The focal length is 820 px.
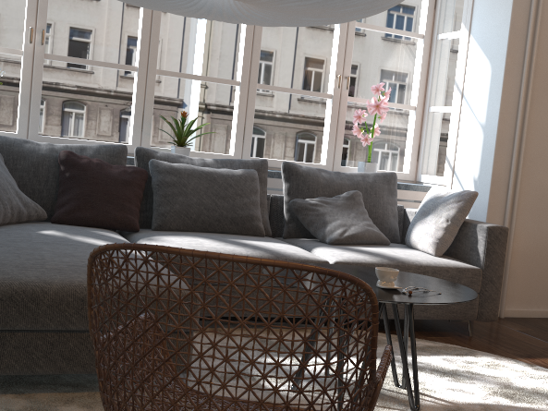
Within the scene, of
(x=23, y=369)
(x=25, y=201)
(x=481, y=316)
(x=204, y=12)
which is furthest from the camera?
(x=481, y=316)

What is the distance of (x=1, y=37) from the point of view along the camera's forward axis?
191ft

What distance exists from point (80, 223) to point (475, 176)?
2584mm

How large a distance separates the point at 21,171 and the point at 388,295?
7.88ft

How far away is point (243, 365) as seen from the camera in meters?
3.52

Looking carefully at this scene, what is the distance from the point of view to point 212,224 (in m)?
4.66

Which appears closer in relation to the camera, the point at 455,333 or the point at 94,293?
the point at 94,293

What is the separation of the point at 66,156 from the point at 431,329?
89.6 inches

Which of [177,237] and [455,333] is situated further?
[455,333]

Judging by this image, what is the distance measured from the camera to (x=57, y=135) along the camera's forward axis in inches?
2299

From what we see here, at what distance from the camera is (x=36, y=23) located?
16.7ft

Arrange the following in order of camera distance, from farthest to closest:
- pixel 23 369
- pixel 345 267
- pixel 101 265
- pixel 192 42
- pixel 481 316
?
pixel 192 42 > pixel 481 316 > pixel 345 267 > pixel 23 369 > pixel 101 265

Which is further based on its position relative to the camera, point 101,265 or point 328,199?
point 328,199

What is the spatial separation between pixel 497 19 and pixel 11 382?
3.80 meters

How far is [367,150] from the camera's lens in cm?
5452

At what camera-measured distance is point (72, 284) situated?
287cm

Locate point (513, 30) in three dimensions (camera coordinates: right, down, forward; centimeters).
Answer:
(154, -113, 517)

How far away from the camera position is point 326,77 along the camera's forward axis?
54.8 m

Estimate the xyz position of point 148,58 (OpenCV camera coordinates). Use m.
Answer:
(-0.80, -0.94, 5.35)

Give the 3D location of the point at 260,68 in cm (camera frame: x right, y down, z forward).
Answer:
(-90, -919, 5536)

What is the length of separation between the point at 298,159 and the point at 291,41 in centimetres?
793

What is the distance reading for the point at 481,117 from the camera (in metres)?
5.38

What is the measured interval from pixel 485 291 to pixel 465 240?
0.34 metres
